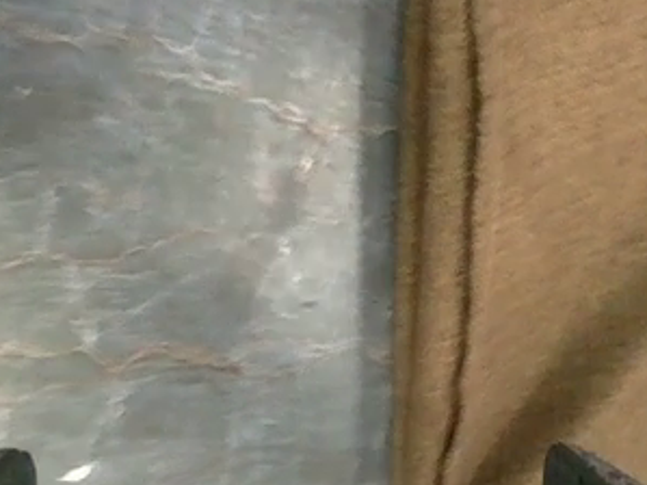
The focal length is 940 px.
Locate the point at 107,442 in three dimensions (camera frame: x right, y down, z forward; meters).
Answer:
(-0.046, 0.042, 0.193)

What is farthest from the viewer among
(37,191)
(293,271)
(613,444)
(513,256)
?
(613,444)

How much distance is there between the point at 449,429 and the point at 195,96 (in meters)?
0.11

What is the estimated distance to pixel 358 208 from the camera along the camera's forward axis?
205 mm

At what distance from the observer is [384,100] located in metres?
0.20

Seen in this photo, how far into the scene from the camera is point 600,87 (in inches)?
8.75

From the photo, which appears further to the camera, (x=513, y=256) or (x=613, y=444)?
(x=613, y=444)

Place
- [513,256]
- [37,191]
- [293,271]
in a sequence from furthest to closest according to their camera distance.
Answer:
1. [513,256]
2. [293,271]
3. [37,191]

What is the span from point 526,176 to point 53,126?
109 mm

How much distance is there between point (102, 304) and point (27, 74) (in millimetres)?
47

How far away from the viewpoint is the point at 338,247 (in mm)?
206

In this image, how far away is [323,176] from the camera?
0.646 feet

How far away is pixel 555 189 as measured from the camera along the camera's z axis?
22.7 centimetres

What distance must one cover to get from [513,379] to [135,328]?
107 mm

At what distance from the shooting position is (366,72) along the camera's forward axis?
19.3cm

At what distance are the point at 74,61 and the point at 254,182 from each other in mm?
44

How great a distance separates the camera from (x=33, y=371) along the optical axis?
0.18 meters

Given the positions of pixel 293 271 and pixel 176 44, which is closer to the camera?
pixel 176 44

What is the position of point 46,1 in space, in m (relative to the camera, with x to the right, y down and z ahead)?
(-0.045, -0.038, 0.153)

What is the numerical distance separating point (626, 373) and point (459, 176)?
0.321 feet

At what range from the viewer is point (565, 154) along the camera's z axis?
224mm

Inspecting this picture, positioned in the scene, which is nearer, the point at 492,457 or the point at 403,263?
the point at 403,263

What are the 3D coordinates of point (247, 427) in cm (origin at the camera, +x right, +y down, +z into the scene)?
(-1.8, 4.3, 21.3)
